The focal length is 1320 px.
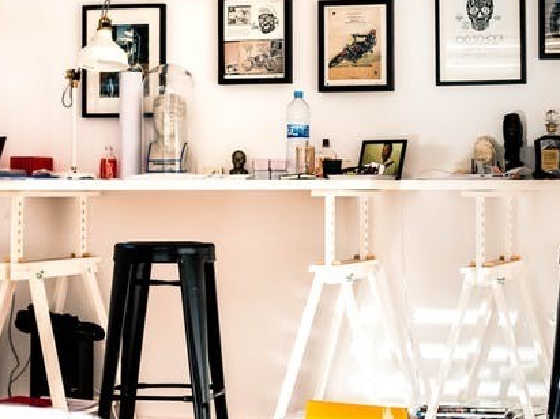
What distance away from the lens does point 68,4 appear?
556cm

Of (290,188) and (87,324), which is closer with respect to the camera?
(290,188)

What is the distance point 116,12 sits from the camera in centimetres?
550

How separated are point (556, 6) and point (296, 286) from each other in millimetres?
1517

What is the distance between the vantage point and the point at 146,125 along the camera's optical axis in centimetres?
535

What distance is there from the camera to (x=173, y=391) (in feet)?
17.8

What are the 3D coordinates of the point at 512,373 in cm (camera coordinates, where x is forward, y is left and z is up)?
(481, -85, -60)

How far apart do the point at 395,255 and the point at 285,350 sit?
0.59m

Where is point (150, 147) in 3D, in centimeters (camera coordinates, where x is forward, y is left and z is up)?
(532, 52, 25)

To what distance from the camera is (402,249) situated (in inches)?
204

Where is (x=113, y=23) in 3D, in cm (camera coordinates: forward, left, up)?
(550, 69, 78)

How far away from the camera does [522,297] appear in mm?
4787

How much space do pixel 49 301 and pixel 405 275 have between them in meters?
1.48

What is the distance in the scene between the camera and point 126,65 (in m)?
5.07

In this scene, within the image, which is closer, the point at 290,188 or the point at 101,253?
the point at 290,188

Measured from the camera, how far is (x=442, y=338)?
5.15 metres

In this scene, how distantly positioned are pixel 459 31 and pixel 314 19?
1.97ft

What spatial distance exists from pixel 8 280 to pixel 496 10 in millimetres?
2132

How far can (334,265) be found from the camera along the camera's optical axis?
15.1ft

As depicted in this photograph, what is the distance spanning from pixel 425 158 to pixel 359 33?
1.87 feet
